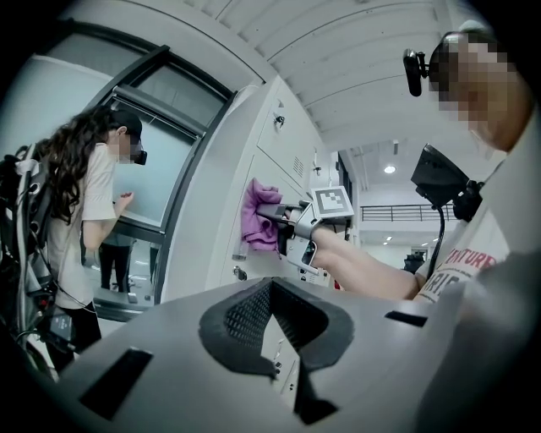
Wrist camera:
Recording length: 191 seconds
Distance between the spot at (x=285, y=98) and the cloth at (x=256, y=215) please
=> about 53.0 centimeters
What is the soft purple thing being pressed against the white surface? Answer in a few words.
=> A purple cloth
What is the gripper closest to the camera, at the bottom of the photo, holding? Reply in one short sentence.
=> The gripper closest to the camera isn't holding anything.
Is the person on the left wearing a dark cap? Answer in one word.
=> Yes
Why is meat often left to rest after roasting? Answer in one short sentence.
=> Resting helps the meat keep its juices when it is cut.
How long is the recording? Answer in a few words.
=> 191 seconds
